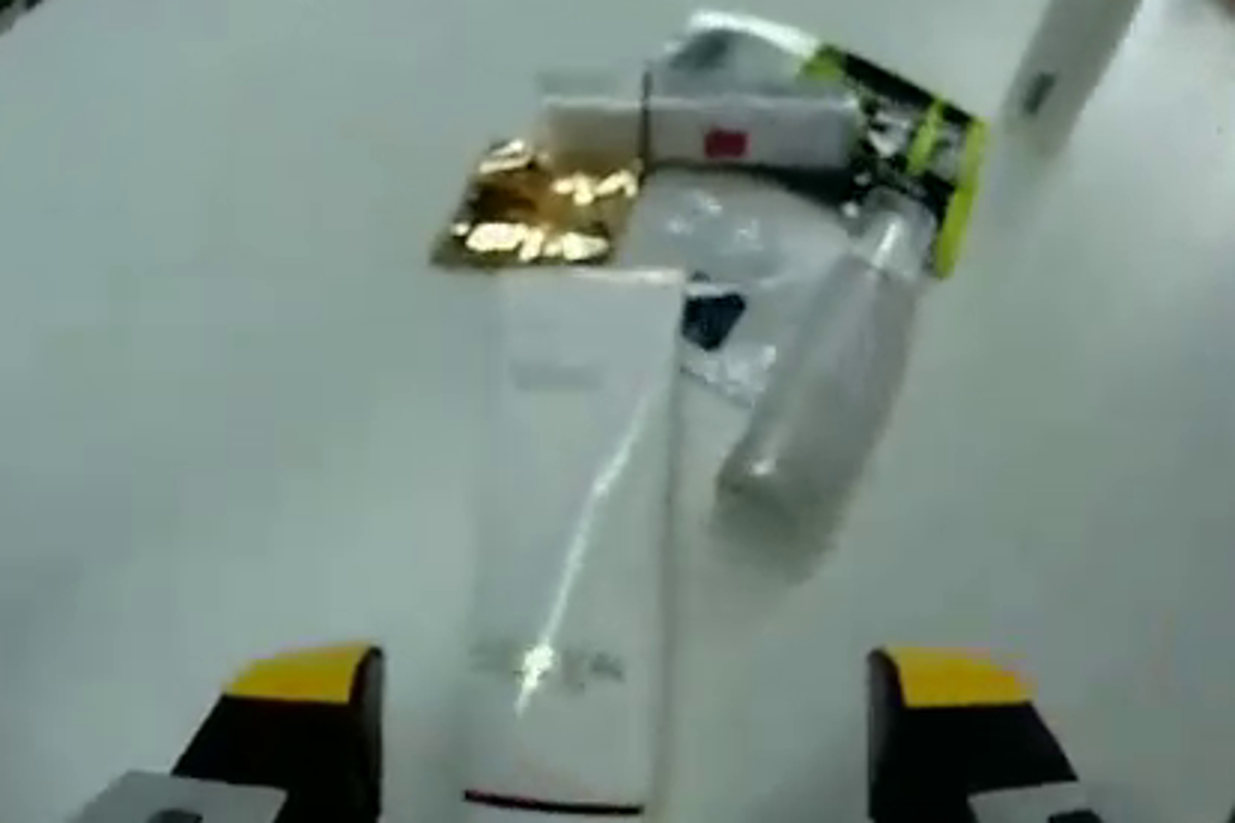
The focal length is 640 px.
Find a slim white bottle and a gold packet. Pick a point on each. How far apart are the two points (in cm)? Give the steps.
Slim white bottle: pixel (797, 460), depth ≈ 15.5 cm
Gold packet: pixel (538, 207), depth ≈ 22.6 cm
Gap across the image ≈ 11.1 cm
Depth gap = 22.6 - 15.5 = 7.1 cm
Total distance = sqrt(gap across the image^2 + depth gap^2) = sqrt(11.1^2 + 7.1^2) = 13.2 cm
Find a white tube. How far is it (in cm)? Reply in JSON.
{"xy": [565, 633], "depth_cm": 13.2}
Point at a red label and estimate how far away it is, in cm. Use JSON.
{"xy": [723, 141], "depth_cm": 22.4}
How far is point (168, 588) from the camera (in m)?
0.155
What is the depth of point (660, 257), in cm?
21.8
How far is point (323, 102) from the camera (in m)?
0.267
